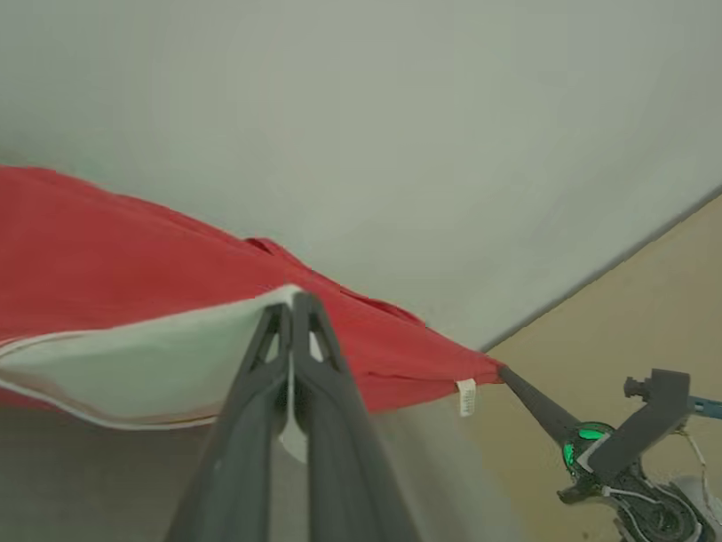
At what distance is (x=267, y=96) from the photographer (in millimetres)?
501

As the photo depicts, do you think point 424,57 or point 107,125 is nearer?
point 107,125

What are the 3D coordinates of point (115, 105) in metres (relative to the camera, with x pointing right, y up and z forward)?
(-0.266, 0.184, 0.440)

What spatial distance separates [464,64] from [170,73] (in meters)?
0.347

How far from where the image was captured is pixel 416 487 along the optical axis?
434 mm

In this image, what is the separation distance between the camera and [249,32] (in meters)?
0.455

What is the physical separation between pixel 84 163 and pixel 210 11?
0.221 meters

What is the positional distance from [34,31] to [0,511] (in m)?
0.424

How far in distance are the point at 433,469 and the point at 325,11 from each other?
521 mm

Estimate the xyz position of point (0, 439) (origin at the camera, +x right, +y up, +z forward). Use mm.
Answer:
(-152, -72, 153)

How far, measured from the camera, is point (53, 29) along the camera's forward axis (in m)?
0.368

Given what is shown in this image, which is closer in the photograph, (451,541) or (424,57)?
(451,541)

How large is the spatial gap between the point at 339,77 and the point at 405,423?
0.411 metres

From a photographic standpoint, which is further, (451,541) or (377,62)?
(377,62)

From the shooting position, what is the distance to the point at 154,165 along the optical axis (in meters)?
0.502

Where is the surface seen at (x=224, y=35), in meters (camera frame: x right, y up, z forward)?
(-0.143, 0.248, 0.445)

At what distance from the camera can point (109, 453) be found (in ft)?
0.627

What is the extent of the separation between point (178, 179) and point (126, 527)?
0.440m

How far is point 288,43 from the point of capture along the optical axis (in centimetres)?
47.7

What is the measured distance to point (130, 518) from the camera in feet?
0.590

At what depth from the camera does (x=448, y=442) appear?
60.4 centimetres
